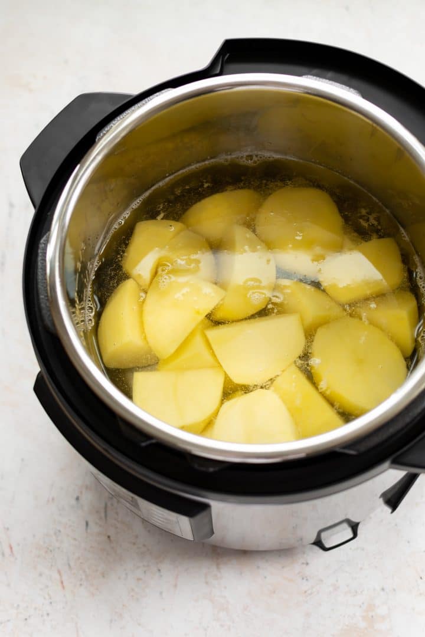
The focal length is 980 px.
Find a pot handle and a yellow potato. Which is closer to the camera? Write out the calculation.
Pot handle: pixel (126, 483), depth ≈ 63.6 cm
Yellow potato: pixel (257, 347), depth ≈ 72.1 cm
Compare the depths: 63.6 < 72.1
Closer: pot handle
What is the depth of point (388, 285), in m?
0.752
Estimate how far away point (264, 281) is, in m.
0.751
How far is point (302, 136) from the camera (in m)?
0.778
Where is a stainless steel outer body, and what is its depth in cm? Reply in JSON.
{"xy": [267, 515], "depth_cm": 64.0}
